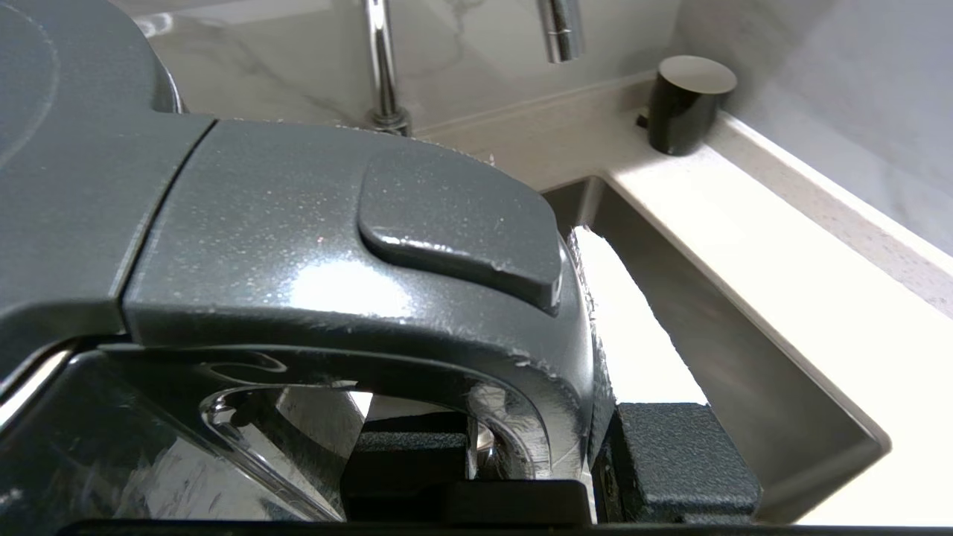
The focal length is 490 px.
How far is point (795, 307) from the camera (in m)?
0.473
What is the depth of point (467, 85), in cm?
54.7
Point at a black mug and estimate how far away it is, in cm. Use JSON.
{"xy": [696, 80], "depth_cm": 56.6}
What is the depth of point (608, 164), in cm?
60.9
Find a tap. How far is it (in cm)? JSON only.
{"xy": [557, 23], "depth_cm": 29.4}
